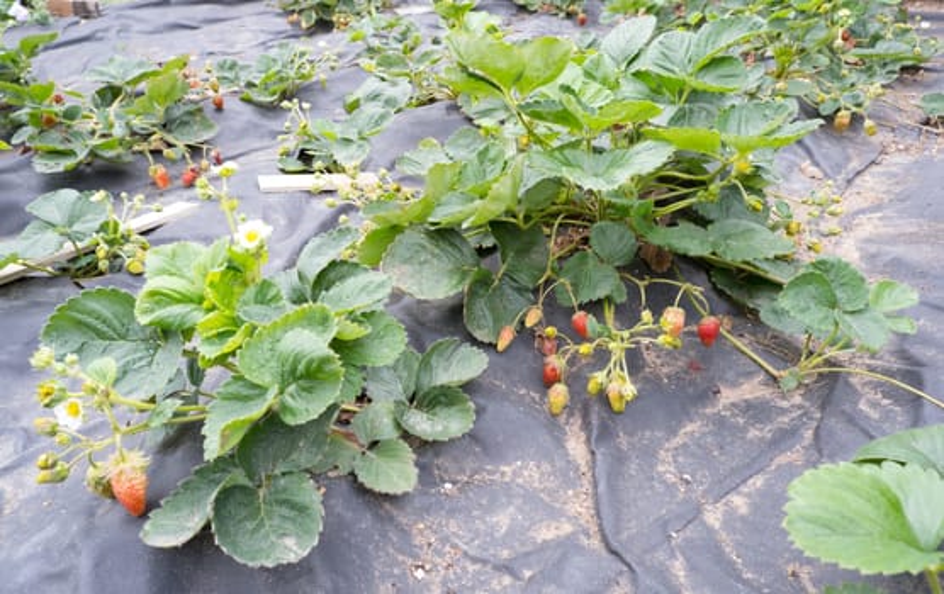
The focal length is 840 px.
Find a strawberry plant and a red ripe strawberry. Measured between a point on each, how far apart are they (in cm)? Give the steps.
Strawberry plant: at (245, 387), depth ≈ 48.6 cm
Red ripe strawberry: at (129, 481), depth ≈ 48.9 cm
Gap in the image plane ≈ 8.7 cm
Depth gap = 48.9 - 48.6 = 0.3 cm
Total distance = √(gap in the image plane² + depth gap²) = √(8.7² + 0.3²) = 8.7 cm
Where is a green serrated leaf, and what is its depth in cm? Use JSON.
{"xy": [601, 163], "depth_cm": 60.7}
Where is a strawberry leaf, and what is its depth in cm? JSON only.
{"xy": [114, 340], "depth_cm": 53.2}
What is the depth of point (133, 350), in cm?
52.6
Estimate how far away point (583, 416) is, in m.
0.628
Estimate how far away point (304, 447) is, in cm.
51.7
